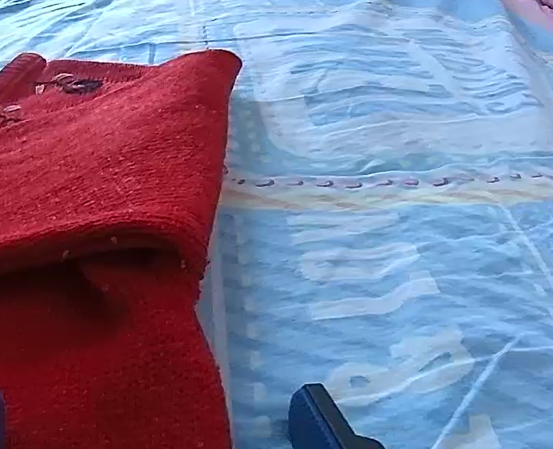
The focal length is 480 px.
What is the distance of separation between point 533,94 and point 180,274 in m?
0.27

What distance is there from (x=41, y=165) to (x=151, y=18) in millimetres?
270

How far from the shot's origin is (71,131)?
0.652 feet

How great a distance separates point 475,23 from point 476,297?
1.122 ft

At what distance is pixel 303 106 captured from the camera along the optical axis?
255 mm

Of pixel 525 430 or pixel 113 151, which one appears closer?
pixel 525 430

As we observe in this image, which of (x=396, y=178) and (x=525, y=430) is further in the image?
(x=396, y=178)

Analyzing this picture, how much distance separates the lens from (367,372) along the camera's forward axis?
127 millimetres

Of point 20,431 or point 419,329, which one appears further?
point 419,329

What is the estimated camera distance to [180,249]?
0.14 m

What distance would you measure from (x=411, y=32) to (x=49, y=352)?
0.36 m

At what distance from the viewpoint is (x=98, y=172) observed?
16.2cm

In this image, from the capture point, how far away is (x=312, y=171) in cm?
20.7

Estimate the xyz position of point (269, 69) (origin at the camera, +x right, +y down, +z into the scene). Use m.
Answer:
(-0.001, -0.097, 0.292)

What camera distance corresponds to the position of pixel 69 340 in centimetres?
12.3

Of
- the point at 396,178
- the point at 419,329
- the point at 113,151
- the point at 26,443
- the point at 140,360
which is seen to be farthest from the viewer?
the point at 396,178

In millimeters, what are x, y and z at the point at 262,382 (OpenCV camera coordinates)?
(-3, 42, 124)

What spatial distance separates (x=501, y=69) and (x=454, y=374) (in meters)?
0.26

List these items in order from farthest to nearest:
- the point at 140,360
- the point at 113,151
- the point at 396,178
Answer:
the point at 396,178
the point at 113,151
the point at 140,360

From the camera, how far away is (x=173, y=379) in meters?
0.11

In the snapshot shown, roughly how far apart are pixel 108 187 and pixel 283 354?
8.0cm

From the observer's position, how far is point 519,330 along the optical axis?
0.447ft

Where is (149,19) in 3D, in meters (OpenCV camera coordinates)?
(-0.103, -0.185, 0.388)
